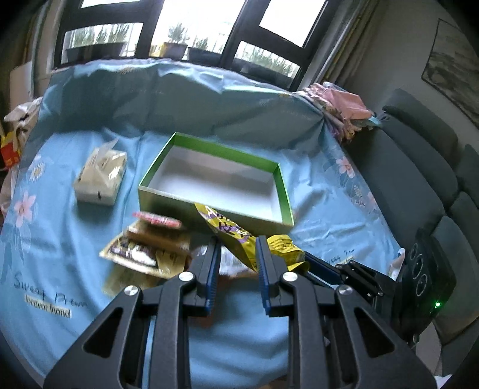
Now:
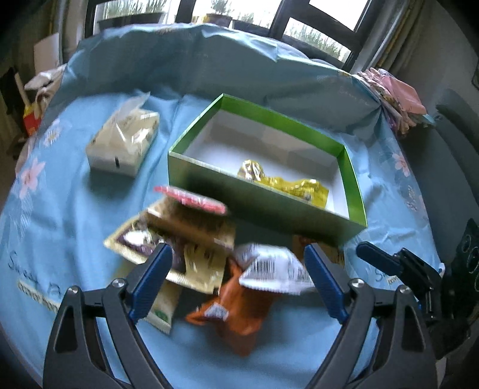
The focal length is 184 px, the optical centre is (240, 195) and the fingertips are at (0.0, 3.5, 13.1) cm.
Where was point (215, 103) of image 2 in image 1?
[169, 141]
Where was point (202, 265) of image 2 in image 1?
[169, 263]
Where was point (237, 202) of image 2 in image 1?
[191, 218]
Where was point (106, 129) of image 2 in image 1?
[88, 169]
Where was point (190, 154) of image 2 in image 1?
[153, 186]
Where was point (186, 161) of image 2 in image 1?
[151, 192]
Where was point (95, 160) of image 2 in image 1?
[81, 194]
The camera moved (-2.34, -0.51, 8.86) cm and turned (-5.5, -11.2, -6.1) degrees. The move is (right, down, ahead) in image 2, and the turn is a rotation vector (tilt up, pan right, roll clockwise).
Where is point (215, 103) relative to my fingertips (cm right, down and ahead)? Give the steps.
Same point in image 1: (169, 141)
Lens distortion: too large to triangulate
Depth ≈ 28.2 cm
Right of the camera ≈ -4.2 cm
Down from the camera ≈ -15.8 cm
From the fingertips = (right, down, depth) - fingertips = (-4.2, -15.8, 28.2) - (0.0, 3.5, 13.1) = (-4.2, -19.3, 15.1) cm
Would the fingertips close on that exact spot? no
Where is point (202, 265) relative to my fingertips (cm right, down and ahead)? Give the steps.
Same point in image 1: (169, 263)
Lens distortion: too large to triangulate
Depth ≈ 16.8 cm
Right of the camera ≈ -3.7 cm
Down from the camera ≈ 6.8 cm
From the fingertips = (right, down, depth) - fingertips = (-3.7, 6.8, 16.8) - (0.0, 3.5, 13.1) = (-3.7, 3.3, 3.7) cm
Would the fingertips close on that exact spot? no
